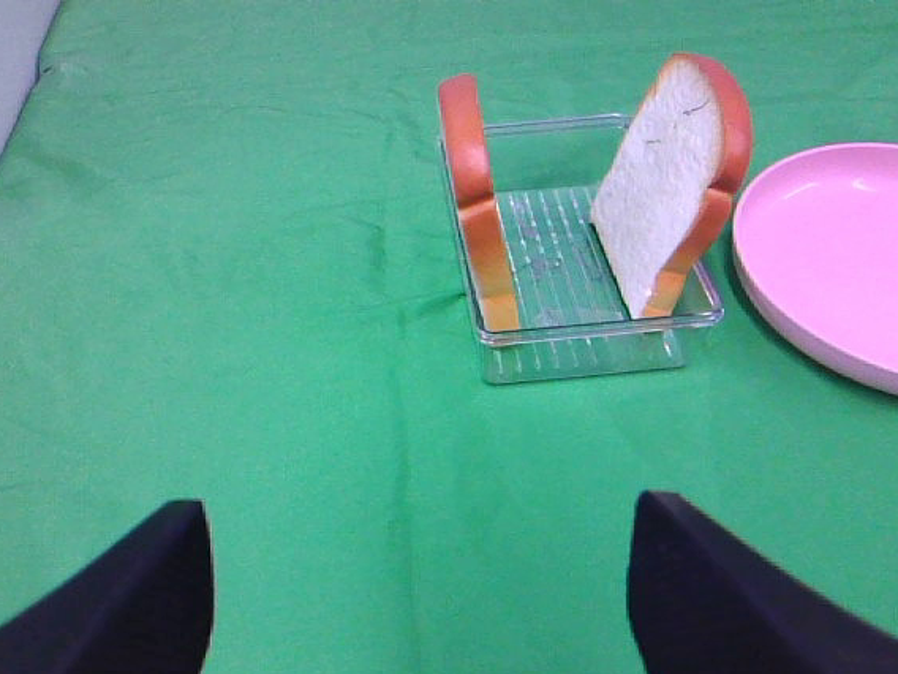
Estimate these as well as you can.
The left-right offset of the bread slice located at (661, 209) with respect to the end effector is 5.5 inches right.
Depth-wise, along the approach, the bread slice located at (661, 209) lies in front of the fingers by 13.0 inches.
